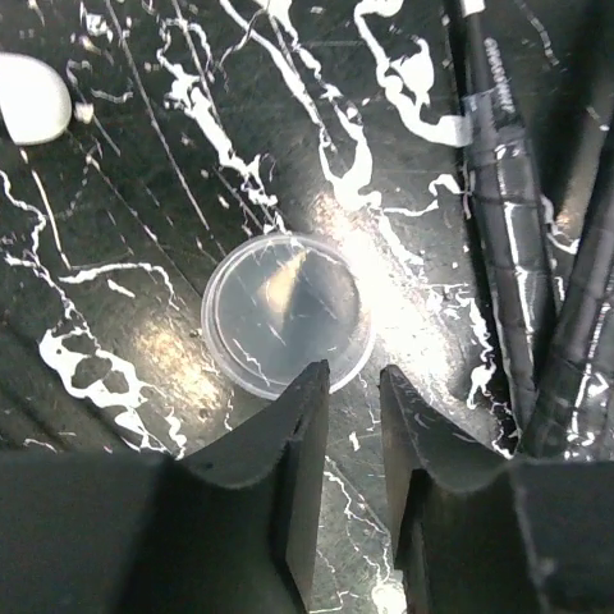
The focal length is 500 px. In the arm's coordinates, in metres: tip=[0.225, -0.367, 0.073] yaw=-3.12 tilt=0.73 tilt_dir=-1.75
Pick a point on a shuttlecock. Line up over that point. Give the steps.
Shuttlecock: at (9, 96)
Where the gripper would land: (353, 376)
Error right in the picture ~ -0.103 m
Error up in the picture ~ 0.083 m
Picture right, in the arm's axes = (cos(yaw), sin(yaw)) = (cos(-3.12), sin(-3.12)) = (-1.000, -0.022)
Picture up, in the arm's axes = (-sin(yaw), cos(yaw)) = (0.022, -1.000)
Move = error right * picture right + error up * picture up = -0.103 * (-1.000, -0.022) + 0.083 * (0.022, -1.000) = (0.105, -0.081) m
New position = tip + move = (0.225, -0.367) + (0.105, -0.081) = (0.330, -0.448) m
Distance to move = sqrt(0.105**2 + (-0.081)**2) = 0.133 m
Lined up before moving (within 0.02 m)? 0.133 >= 0.02, so no
